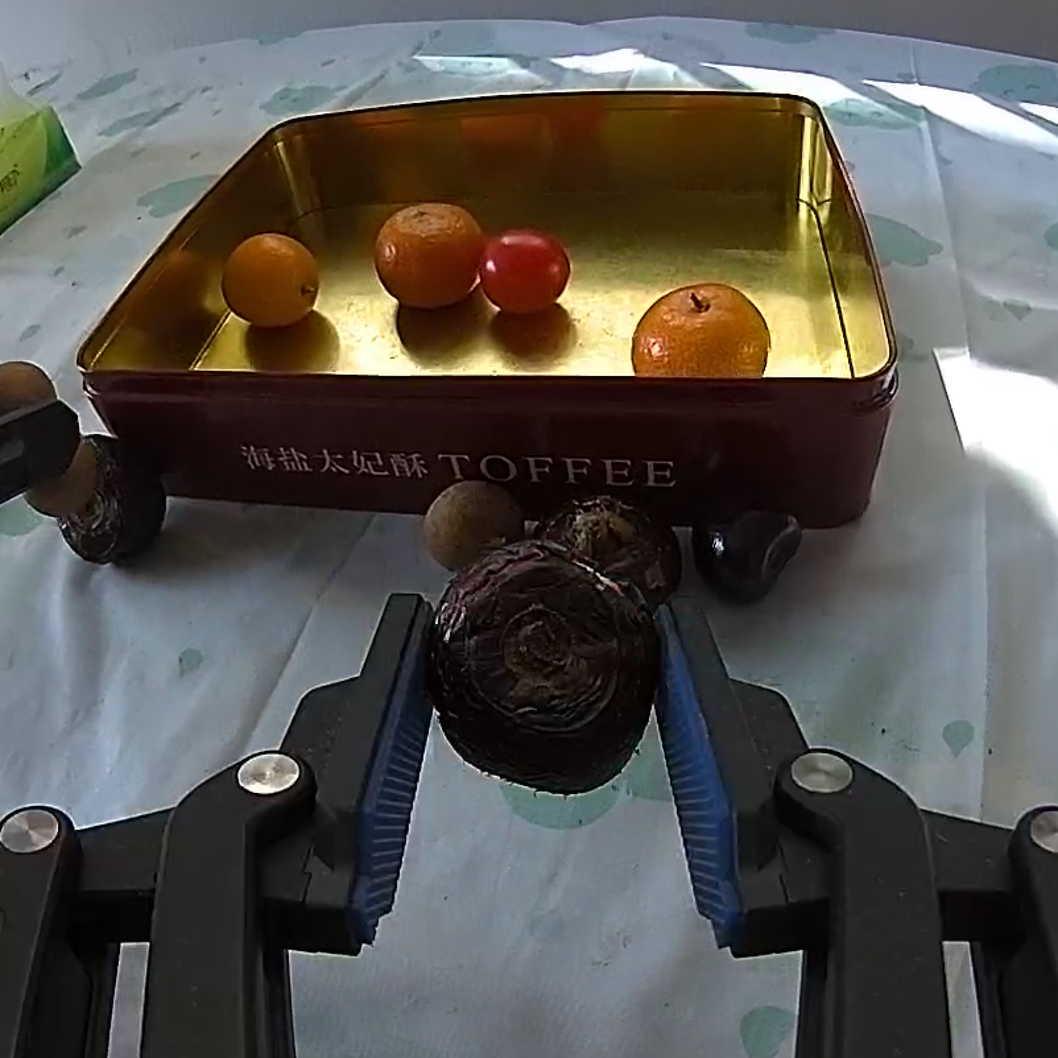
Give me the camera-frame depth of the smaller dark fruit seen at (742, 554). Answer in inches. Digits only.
7.3
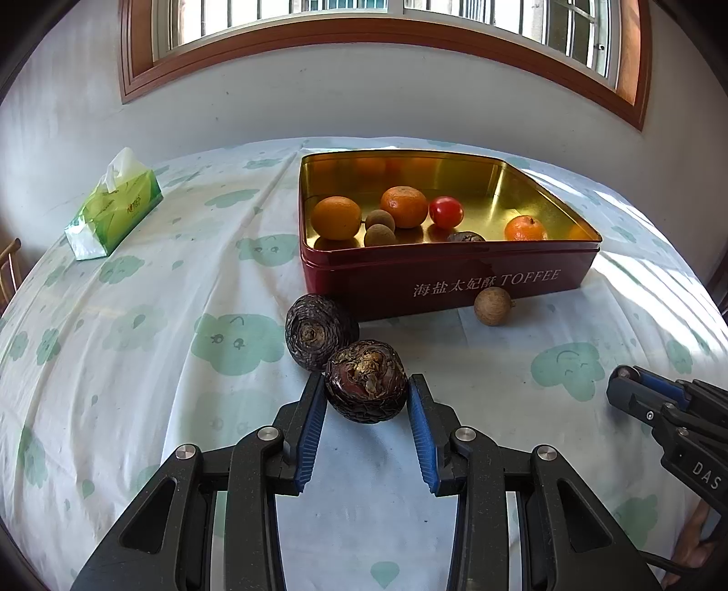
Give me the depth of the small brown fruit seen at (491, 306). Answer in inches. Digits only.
6.1
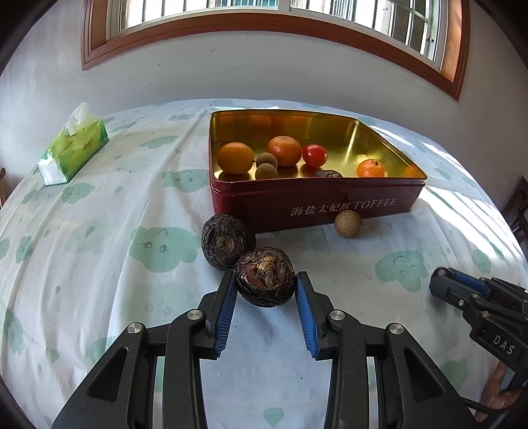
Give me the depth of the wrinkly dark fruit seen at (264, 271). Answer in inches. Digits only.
4.3
